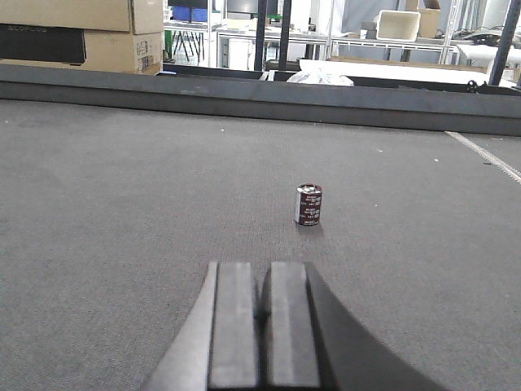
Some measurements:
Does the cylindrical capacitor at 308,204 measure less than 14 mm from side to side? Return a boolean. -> False
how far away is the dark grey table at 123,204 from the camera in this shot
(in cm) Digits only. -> 49.0
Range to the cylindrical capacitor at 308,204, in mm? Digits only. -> 456
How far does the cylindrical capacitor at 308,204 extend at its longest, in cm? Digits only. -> 4.9
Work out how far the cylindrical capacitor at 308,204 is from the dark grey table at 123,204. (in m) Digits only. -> 0.224
